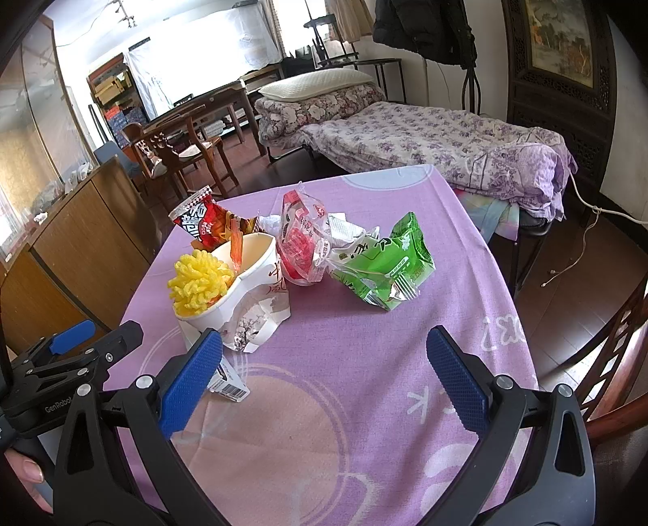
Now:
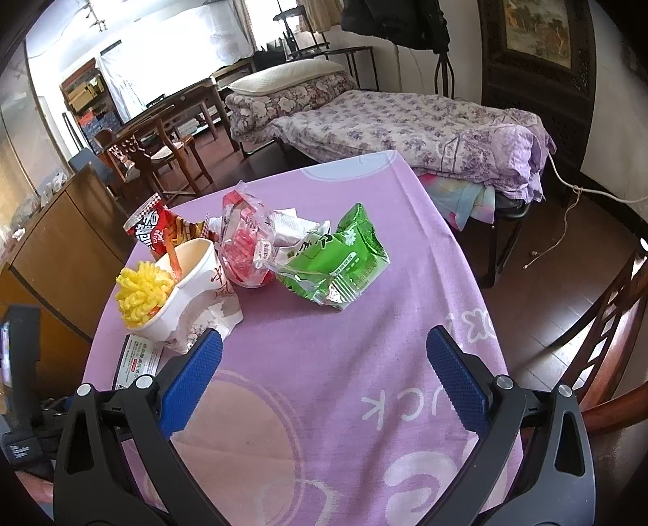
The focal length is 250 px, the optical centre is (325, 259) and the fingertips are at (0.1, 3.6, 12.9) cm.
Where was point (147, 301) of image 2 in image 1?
[211, 289]
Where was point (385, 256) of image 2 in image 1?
[431, 263]
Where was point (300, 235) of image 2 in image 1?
[348, 238]
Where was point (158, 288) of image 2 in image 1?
[220, 277]
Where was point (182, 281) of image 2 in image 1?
[244, 272]
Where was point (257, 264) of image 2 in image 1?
[316, 262]
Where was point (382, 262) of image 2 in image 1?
[428, 268]
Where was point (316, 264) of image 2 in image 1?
[375, 264]
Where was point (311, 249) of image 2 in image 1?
[370, 251]
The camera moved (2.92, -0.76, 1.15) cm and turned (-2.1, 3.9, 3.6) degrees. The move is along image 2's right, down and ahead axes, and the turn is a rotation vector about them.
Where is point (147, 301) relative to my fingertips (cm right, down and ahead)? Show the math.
Same point in image 1: (211, 289)
Lens distortion: too large to triangulate
Estimated depth ≈ 11.6 cm
Right of the camera ≈ -10.2 cm
Down from the camera ≈ 2.4 cm
From the fingertips = (right, down, depth) − fingertips = (-10.2, 2.4, 11.6) − (0.1, 3.6, 12.9) = (-10.3, -1.2, -1.3) cm
Between the fingers? no
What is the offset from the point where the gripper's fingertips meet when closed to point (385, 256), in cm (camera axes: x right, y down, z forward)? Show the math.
Same point in image 1: (431, 263)
Lens distortion: too large to triangulate
Estimated depth ≈ 19.5 cm
Right of the camera = (x − centre x) × depth / focal length = (385 − 325) × 19.5 / 250 = 4.7 cm
Down from the camera = (y − centre y) × depth / focal length = (256 − 259) × 19.5 / 250 = -0.2 cm
From the fingertips = (right, down, depth) − fingertips = (4.7, -0.2, 19.5) − (0.1, 3.6, 12.9) = (4.6, -3.8, 6.6) cm
Between the fingers? no
